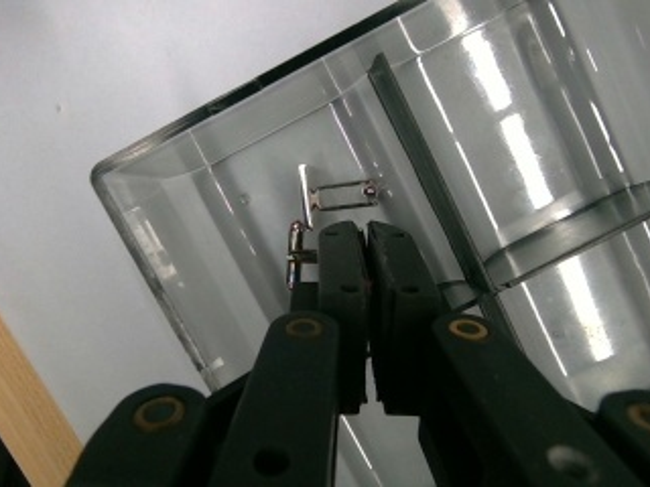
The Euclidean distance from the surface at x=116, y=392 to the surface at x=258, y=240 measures 6.4 cm.
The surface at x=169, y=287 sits 12.6 cm from the camera.
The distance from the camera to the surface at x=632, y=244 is 12.4 cm.
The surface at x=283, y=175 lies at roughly 12.1 cm from the camera.
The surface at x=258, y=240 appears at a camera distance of 12.4 cm.
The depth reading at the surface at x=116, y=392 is 13.2 cm.
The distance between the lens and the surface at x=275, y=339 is 6.6 cm.
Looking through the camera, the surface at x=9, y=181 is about 12.3 cm away.
